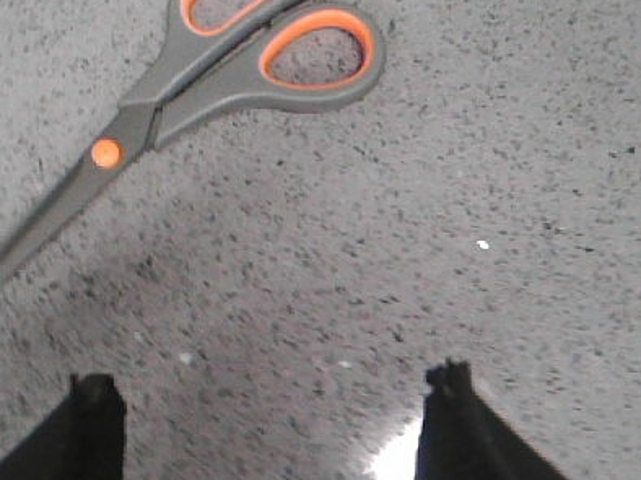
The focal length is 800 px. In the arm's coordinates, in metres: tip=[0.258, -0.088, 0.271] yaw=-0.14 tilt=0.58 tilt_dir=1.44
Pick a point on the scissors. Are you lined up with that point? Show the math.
Scissors: at (192, 85)
Going straight down, the gripper lands at: (259, 405)
Error right in the picture ≈ -0.028 m
Error up in the picture ≈ 0.114 m
Picture right, in the arm's axes = (cos(yaw), sin(yaw)) = (cos(-0.14), sin(-0.14)) = (0.990, -0.140)
Picture up, in the arm's axes = (-sin(yaw), cos(yaw)) = (0.140, 0.990)
Move = error right × picture right + error up × picture up = -0.028 × (0.990, -0.140) + 0.114 × (0.140, 0.990) = (-0.012, 0.117) m
Target = tip + move = (0.258, -0.088) + (-0.012, 0.117) = (0.246, 0.029) m
Length of the move = √((-0.012)² + 0.117²) = 0.118 m
Lined up (within 0.02 m)? 0.118 ≥ 0.02, so no
